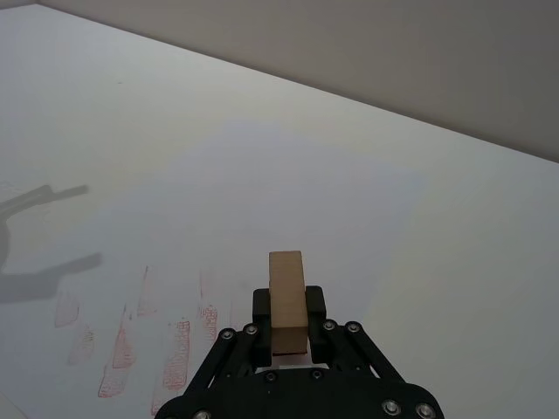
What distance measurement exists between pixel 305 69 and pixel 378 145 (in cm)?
15.6

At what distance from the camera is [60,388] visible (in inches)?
7.02

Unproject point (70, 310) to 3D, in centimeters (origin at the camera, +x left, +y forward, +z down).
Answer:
(12.7, 20.9, 6.2)

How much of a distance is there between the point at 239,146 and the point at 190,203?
0.090m

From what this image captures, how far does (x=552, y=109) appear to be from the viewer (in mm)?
316

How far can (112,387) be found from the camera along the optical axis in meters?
0.179

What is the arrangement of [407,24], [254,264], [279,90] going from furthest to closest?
[279,90], [407,24], [254,264]

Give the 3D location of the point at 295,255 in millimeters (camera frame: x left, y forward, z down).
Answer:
(-10, 187, 25)

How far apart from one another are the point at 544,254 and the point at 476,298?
7.5 centimetres

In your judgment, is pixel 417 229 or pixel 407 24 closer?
pixel 417 229

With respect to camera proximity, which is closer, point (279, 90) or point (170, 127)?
point (170, 127)

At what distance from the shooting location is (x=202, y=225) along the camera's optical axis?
10.40 inches

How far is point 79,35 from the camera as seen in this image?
547 mm

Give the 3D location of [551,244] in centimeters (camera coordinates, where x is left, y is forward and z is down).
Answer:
(-20.9, 26.0, 2.7)

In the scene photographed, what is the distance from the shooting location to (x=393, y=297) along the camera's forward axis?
227 millimetres

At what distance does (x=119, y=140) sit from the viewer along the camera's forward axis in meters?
0.341

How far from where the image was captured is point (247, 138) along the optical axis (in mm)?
351

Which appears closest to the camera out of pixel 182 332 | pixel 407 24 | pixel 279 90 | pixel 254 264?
pixel 182 332

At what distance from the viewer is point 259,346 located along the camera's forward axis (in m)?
0.145

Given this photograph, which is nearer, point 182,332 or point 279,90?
point 182,332

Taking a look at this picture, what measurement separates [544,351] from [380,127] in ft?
0.806

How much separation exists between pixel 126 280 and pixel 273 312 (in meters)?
0.114

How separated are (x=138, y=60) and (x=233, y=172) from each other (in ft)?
0.948
